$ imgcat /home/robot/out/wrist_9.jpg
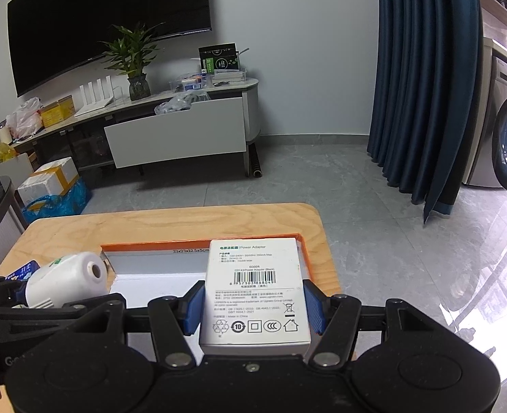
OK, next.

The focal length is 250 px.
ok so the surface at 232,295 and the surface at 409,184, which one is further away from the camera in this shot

The surface at 409,184

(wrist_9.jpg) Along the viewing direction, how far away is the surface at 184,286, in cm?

26.3 cm

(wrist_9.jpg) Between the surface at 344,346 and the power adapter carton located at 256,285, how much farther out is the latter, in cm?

7.2 cm

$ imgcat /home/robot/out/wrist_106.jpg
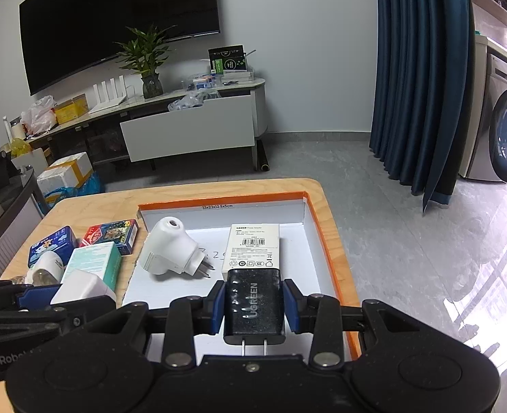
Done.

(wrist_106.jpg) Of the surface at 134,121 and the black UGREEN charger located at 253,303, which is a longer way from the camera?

The surface at 134,121

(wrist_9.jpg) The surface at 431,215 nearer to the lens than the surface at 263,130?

Yes

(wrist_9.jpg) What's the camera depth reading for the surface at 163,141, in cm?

100.2 cm

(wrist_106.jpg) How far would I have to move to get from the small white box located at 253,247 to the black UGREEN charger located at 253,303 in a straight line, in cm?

15.2 cm

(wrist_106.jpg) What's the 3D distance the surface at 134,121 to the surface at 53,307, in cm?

109.8 cm

